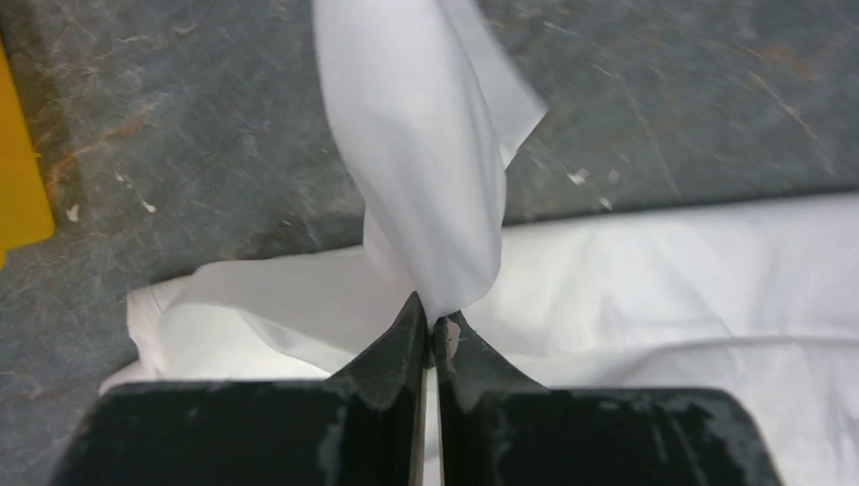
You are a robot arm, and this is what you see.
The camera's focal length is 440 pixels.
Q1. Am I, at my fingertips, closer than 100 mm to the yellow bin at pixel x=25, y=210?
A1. No.

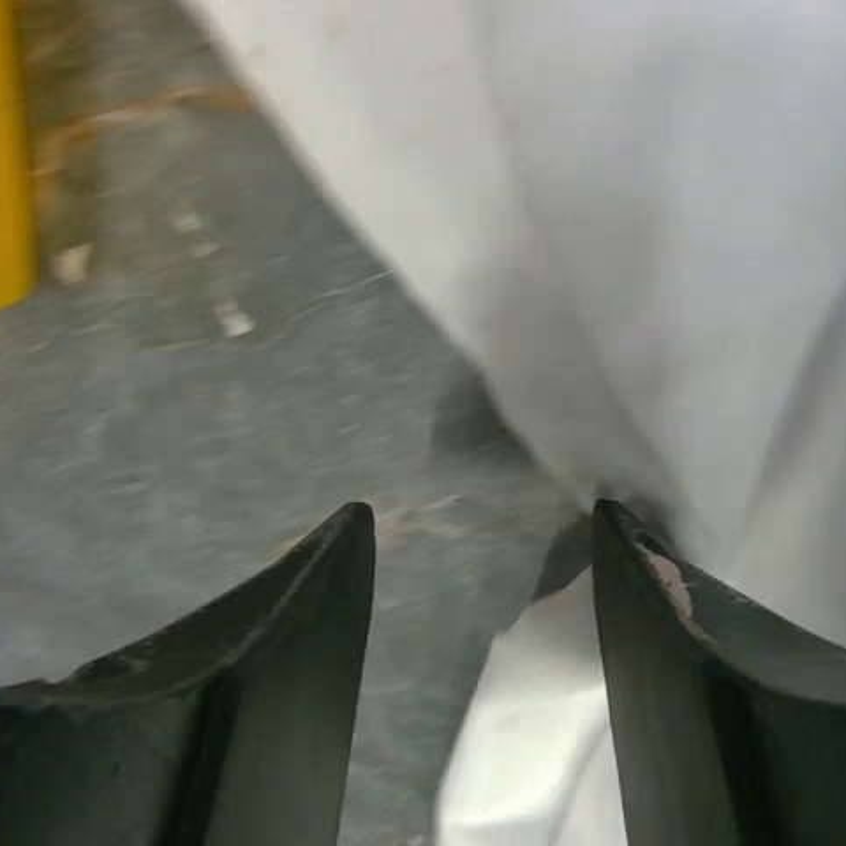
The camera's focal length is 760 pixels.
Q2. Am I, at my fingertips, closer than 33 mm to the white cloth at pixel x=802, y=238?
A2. No.

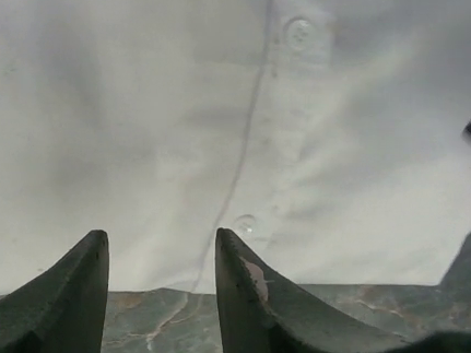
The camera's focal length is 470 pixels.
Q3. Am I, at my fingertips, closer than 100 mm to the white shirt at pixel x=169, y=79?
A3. Yes.

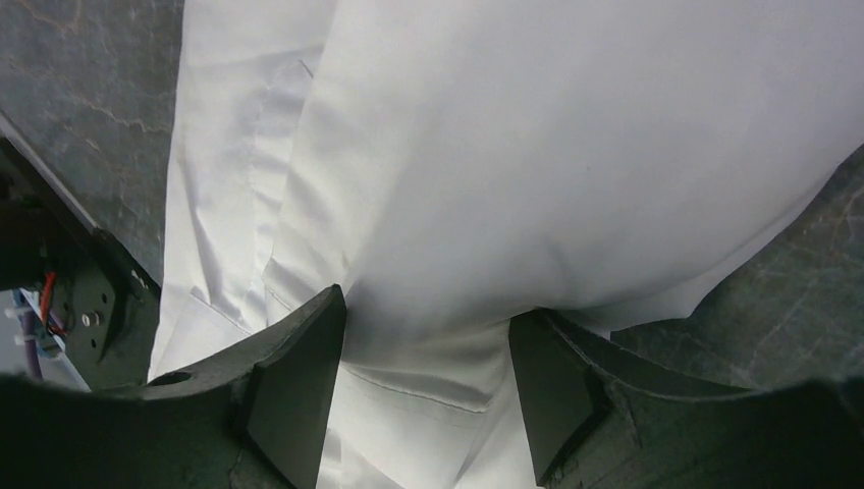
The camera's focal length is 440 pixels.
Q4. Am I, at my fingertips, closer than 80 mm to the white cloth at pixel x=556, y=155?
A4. Yes.

